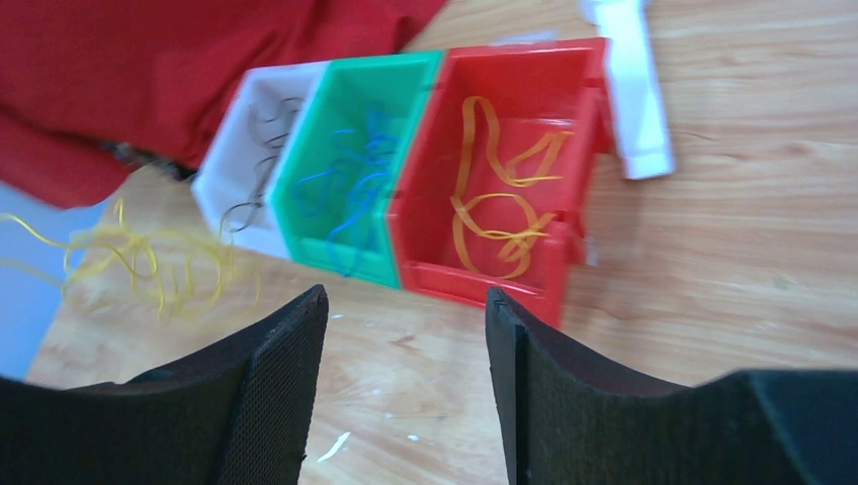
How long is the red bin in actual size? No need to be exact.

Somewhere around 7 inches.

Need depth of the red cloth from the camera. No need to be exact.

Around 17 inches.

